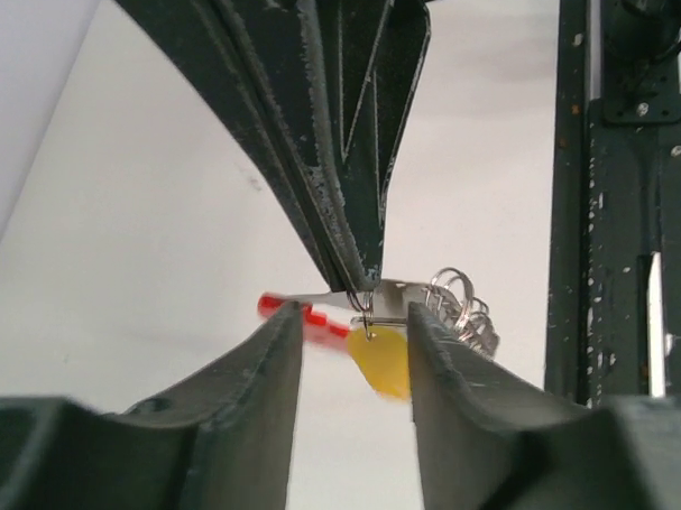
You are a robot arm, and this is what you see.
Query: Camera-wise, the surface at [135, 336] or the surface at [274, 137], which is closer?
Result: The surface at [274, 137].
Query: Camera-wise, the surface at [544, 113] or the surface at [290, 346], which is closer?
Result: The surface at [290, 346].
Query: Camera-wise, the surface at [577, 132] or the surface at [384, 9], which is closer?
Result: The surface at [384, 9].
